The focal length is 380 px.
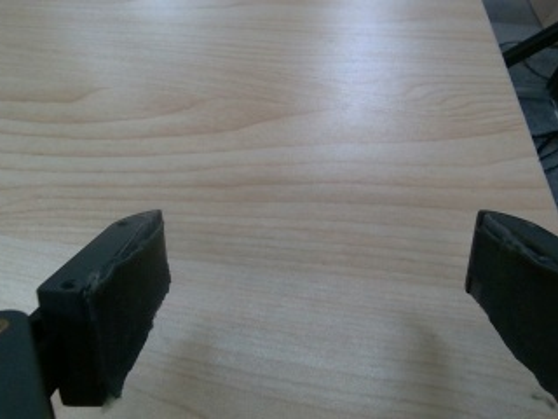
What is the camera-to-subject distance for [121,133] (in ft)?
0.54

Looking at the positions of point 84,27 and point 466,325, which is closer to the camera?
point 466,325

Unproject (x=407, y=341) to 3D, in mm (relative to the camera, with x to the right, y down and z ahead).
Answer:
(38, 39, 111)

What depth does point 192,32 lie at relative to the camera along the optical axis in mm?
217

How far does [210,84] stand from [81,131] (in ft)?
0.20

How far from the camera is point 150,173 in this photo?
151mm

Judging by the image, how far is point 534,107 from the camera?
4.820 feet

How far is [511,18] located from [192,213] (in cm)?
211.9

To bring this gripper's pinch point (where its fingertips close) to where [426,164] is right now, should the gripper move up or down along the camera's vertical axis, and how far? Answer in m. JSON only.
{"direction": "up", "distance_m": 0.025}

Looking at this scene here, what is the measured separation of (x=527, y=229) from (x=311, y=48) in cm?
16.2

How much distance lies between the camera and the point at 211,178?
14.9 cm

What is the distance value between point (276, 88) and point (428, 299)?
0.395ft

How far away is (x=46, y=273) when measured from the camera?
0.409 feet

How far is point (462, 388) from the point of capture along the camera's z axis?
103 mm

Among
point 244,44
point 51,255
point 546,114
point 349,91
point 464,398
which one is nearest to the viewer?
point 464,398

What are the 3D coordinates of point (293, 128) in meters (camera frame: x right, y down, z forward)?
(0.007, -0.036, 0.167)

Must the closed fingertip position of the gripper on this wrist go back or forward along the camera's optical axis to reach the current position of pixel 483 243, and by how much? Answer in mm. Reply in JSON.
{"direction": "back", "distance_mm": 26}

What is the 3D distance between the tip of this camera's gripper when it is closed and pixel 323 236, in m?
0.02

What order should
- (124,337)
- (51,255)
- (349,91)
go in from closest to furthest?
(124,337) → (51,255) → (349,91)

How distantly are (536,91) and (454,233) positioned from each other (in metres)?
1.79

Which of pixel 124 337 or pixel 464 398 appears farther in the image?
pixel 464 398

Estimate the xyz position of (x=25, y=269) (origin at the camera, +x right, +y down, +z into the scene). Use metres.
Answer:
(-0.083, 0.020, 0.125)

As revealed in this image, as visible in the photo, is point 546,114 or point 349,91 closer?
point 349,91

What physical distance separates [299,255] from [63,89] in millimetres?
144

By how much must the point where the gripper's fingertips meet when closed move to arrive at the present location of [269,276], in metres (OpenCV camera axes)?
(-0.014, 0.015, 0.012)

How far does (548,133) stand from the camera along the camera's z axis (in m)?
1.35

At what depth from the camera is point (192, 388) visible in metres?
0.10
